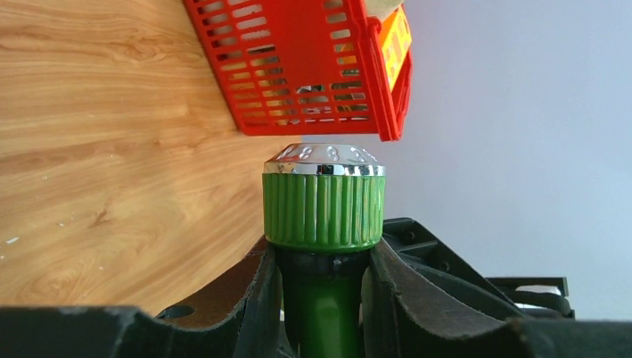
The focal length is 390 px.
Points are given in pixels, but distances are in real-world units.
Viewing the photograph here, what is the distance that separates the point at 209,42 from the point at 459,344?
53.9 centimetres

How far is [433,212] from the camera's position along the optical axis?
2.681 ft

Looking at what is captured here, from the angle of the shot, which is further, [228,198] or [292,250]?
[228,198]

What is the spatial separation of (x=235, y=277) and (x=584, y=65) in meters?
0.794

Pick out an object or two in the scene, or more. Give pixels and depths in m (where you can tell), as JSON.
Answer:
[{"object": "green water faucet", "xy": [324, 210]}, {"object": "red basket", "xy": [299, 52], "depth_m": 0.481}]

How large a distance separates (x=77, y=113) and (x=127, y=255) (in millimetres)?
140

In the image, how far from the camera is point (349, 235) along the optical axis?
0.353 ft

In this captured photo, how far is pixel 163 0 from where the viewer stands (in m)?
0.472

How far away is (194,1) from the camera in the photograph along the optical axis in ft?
1.625

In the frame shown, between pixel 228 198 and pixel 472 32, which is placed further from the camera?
pixel 472 32

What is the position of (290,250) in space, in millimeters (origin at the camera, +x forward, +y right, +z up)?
(112, -7, -21)

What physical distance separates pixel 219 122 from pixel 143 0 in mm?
174

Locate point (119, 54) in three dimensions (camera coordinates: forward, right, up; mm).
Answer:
(400, -201, 128)

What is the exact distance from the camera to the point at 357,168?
0.355 ft

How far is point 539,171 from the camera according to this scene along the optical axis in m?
0.729

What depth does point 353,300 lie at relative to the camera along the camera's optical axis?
0.113 meters

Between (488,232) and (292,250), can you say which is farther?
(488,232)

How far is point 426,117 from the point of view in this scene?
2.561 ft
